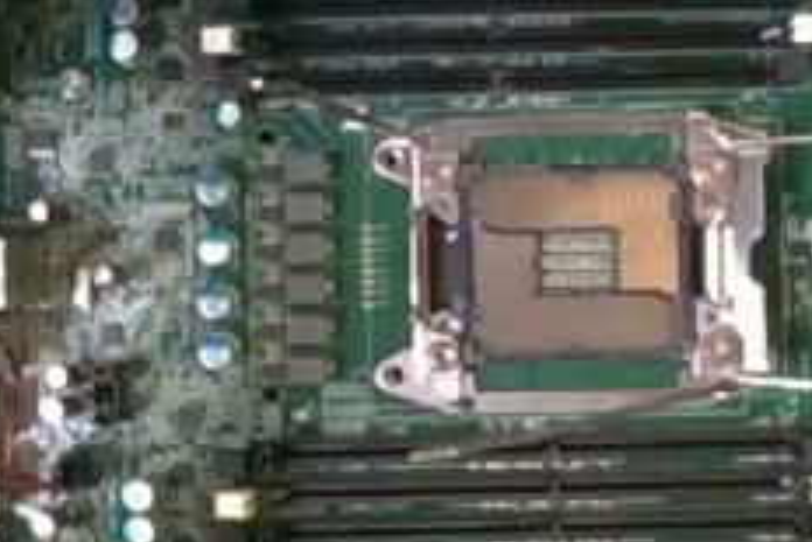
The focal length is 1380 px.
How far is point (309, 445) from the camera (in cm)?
35.3
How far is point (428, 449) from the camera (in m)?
0.35
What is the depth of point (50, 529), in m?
0.35
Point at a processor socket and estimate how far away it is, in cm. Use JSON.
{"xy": [586, 243], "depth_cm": 35.7}
